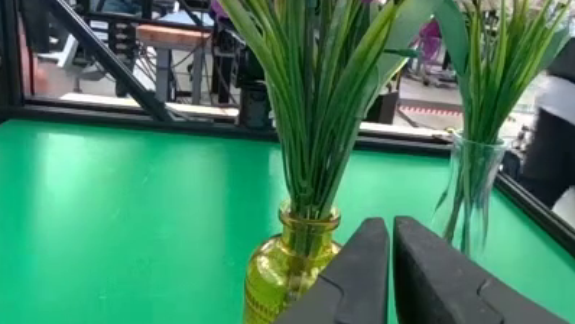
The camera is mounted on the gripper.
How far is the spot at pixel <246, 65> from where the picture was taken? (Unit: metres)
0.732 m
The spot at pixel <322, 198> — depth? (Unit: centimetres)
23.0 cm
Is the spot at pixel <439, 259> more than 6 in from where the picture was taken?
no
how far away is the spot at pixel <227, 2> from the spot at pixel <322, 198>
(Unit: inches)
4.0 in
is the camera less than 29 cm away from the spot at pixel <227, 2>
yes
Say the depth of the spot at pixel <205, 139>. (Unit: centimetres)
76.2 cm
